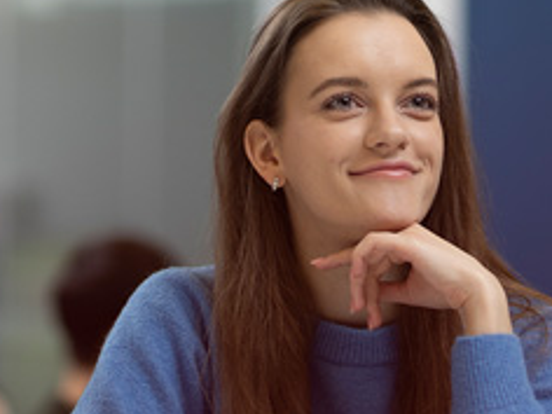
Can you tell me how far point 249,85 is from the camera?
2.10 meters

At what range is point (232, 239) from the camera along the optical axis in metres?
2.08

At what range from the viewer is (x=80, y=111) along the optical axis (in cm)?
794

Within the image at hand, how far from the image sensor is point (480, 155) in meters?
3.78

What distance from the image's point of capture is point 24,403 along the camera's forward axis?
7.47 meters

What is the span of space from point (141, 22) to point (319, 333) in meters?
6.23

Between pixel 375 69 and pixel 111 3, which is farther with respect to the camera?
pixel 111 3

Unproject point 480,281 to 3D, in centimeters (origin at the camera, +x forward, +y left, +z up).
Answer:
(191, -20, -7)

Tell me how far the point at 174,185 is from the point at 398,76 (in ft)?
20.2

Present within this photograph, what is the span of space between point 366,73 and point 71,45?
6015 mm

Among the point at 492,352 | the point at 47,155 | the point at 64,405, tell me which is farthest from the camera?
the point at 47,155

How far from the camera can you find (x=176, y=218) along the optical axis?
8122 millimetres

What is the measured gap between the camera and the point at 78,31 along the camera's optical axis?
7.94m

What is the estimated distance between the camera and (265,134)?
2.08 metres

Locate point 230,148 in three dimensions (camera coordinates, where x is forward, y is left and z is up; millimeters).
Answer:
(2115, 49, 63)

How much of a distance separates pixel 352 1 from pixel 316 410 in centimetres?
44

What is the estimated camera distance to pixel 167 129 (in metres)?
8.20

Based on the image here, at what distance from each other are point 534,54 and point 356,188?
1.87m

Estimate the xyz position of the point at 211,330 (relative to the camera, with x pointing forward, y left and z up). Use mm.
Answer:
(2007, 66, -127)

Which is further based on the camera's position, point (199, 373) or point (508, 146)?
point (508, 146)

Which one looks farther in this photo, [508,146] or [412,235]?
[508,146]

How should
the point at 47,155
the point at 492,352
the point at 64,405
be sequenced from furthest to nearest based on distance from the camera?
1. the point at 47,155
2. the point at 64,405
3. the point at 492,352

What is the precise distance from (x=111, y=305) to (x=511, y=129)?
0.91 metres
